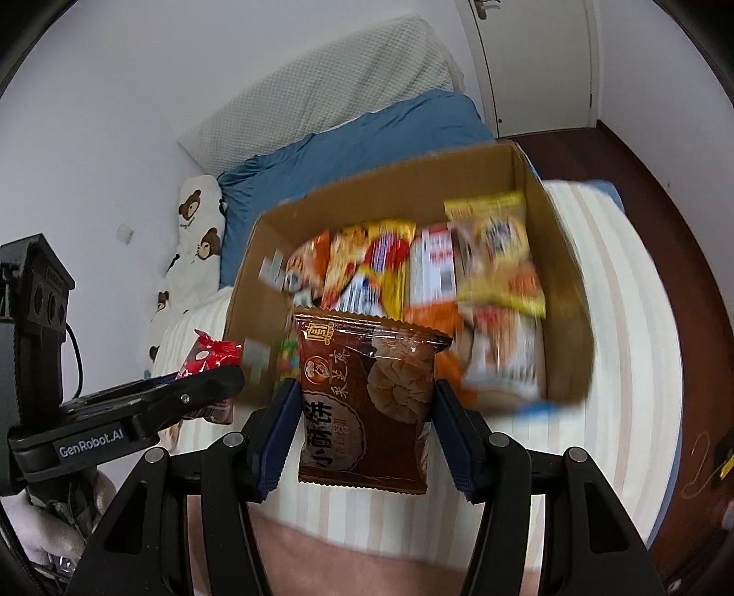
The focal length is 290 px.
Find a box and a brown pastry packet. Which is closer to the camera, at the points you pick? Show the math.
Box: pixel (414, 189), depth: about 29.2 cm
Brown pastry packet: pixel (365, 369), depth: about 10.6 cm
Comparison: 10.6 < 29.2
Closer: brown pastry packet
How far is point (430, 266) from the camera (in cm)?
31.4
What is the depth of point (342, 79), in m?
1.024
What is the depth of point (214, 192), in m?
1.210
